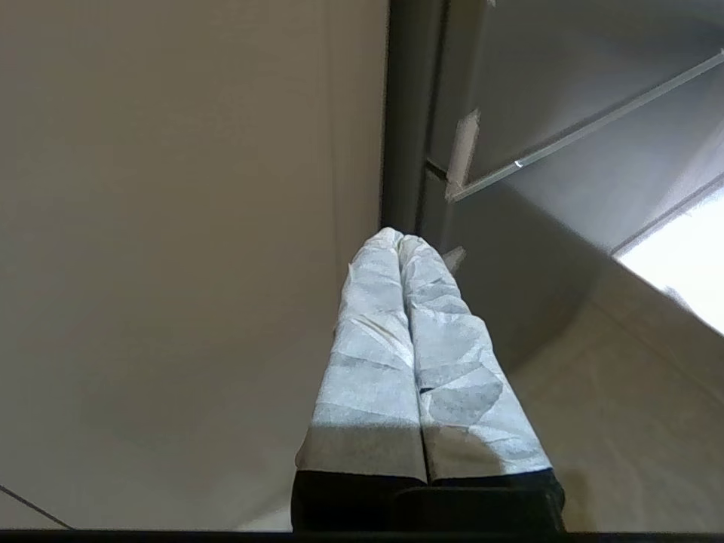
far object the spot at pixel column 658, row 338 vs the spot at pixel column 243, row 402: the spot at pixel column 658, row 338
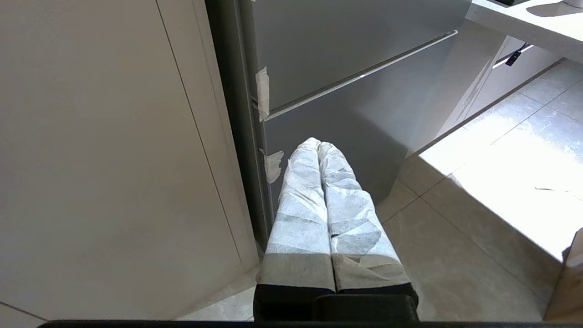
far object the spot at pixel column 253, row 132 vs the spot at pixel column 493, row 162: the spot at pixel column 493, row 162
